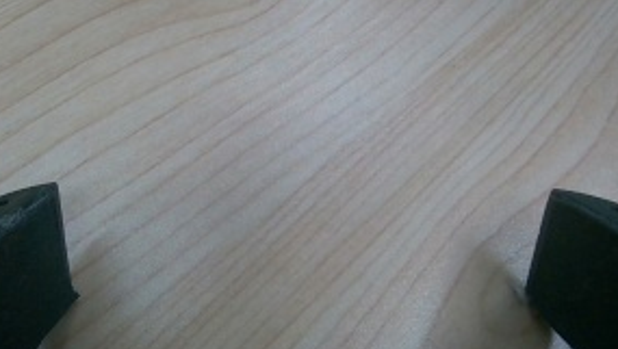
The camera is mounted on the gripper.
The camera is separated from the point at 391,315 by 3.7 inches.
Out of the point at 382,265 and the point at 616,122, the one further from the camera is the point at 616,122.
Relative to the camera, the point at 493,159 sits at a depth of 4.5 inches.
